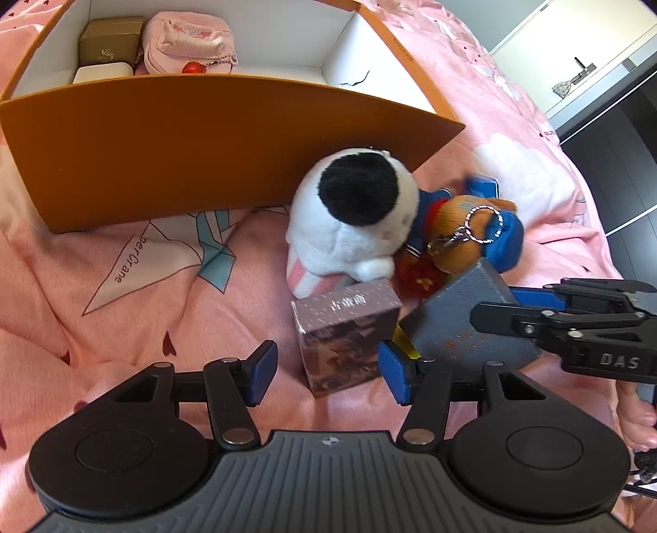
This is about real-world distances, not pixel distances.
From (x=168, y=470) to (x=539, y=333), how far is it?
0.17 metres

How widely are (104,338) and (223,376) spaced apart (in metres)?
0.12

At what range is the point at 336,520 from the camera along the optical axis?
0.126ft

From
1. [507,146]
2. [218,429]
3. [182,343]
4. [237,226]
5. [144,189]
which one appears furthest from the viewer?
[507,146]

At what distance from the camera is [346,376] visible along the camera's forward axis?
0.639 feet

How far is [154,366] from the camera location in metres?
0.09

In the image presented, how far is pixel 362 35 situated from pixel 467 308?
305 millimetres

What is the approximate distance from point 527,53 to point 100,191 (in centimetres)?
272.0

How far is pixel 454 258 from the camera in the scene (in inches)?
7.78

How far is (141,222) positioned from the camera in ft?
0.60

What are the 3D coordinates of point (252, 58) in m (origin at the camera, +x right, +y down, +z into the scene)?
(-0.091, -0.253, 0.287)

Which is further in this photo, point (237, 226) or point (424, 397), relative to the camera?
point (237, 226)

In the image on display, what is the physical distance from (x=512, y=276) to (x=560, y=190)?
155 millimetres

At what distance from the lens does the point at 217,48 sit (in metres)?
0.20

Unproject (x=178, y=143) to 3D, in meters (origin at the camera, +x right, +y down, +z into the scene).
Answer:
(-0.076, -0.066, 0.131)

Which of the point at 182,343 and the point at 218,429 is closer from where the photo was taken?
the point at 218,429

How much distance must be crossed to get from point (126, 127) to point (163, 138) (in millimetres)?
21

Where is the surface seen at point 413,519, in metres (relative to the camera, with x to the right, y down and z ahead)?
(0.014, 0.042, 0.038)

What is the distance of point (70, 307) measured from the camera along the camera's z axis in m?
0.13

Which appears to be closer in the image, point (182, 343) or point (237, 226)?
point (182, 343)

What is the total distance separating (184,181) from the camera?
0.533 ft

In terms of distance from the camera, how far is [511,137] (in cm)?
29.0

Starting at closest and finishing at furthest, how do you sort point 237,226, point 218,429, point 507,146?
point 218,429, point 237,226, point 507,146
